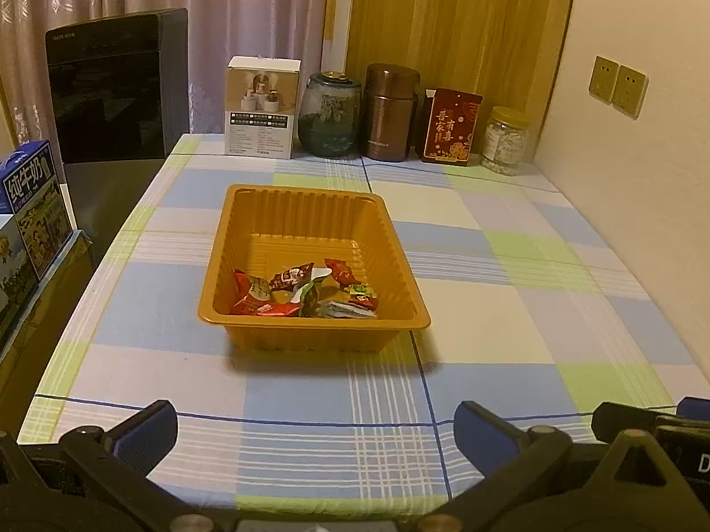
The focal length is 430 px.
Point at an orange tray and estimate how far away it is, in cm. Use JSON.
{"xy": [272, 229], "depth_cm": 59.1}
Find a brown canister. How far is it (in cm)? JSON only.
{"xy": [389, 102], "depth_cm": 77.0}
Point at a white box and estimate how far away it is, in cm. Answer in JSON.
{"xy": [259, 122], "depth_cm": 75.6}
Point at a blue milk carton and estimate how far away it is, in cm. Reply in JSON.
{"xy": [22, 186], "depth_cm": 76.4}
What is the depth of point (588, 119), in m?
0.712
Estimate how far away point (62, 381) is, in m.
0.368
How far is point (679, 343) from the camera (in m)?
0.480
